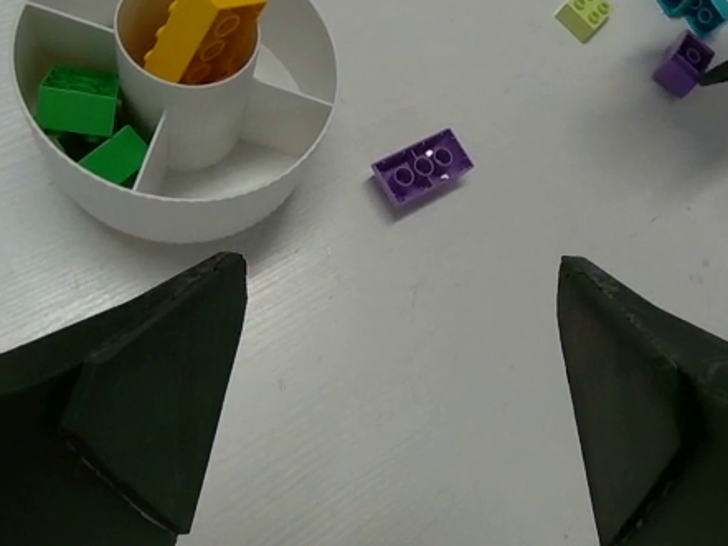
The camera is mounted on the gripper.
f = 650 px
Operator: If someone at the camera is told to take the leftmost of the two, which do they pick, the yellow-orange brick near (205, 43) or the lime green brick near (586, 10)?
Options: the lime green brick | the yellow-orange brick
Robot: the yellow-orange brick
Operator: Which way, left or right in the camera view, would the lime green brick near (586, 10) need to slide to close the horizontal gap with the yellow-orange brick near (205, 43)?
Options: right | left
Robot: left
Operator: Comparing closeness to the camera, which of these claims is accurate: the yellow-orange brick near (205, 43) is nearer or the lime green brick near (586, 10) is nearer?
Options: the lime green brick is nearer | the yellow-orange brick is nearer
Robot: the yellow-orange brick is nearer
